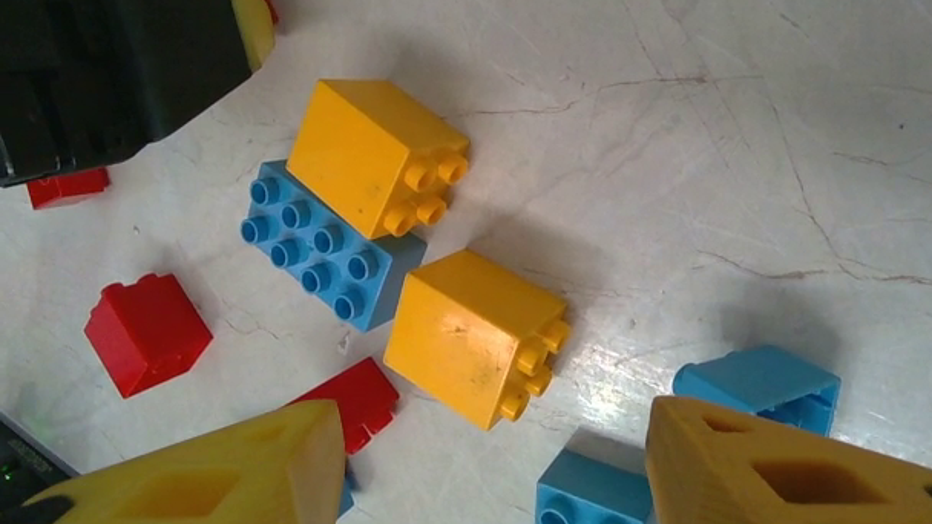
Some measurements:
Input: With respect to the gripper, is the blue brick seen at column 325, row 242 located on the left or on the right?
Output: left
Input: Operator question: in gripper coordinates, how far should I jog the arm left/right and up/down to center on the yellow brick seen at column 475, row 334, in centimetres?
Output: left by 0.4, down by 2.9
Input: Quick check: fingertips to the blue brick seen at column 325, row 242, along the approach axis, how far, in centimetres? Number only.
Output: 10.6
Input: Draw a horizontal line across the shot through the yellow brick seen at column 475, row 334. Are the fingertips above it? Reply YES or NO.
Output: NO
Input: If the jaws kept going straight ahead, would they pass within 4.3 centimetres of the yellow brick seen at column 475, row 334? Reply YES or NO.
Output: YES
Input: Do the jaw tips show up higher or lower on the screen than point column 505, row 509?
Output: higher
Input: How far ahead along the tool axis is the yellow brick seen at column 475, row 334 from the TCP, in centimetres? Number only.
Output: 6.1
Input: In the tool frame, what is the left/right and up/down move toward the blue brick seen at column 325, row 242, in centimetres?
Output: left by 5.4, down by 2.7
